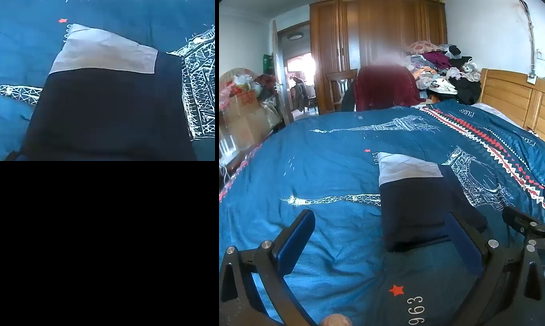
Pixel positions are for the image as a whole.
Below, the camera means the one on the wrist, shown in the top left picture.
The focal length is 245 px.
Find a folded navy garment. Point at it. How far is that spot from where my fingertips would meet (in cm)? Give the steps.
Where the fingertips would meet: pixel (131, 155), depth ~ 12.9 cm
Folded navy garment: pixel (111, 129), depth ~ 35.7 cm
Forward = object depth - fingertip depth = 35.7 - 12.9 = 22.8 cm
Right of the fingertips ~ -2.8 cm
Down from the fingertips ~ 2.5 cm
Straight-line distance = sqrt(forward**2 + right**2 + down**2) = sqrt(22.8**2 + (-2.8)**2 + 2.5**2) = 23.1 cm
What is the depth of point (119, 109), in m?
0.39
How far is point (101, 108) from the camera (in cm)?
38.7
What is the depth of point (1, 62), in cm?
51.6
